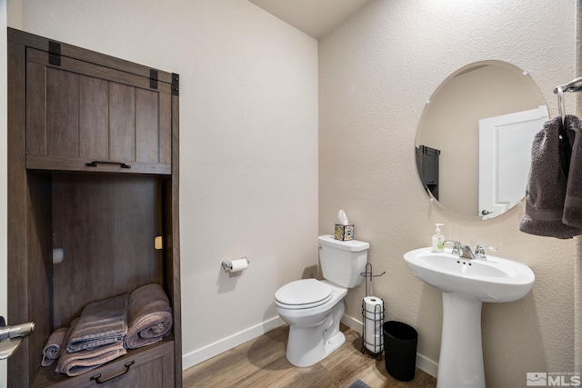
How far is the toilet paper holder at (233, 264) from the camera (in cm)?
178.9
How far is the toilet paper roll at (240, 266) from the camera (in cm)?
179.2
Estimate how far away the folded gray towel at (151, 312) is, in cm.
118.2
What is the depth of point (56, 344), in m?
1.064
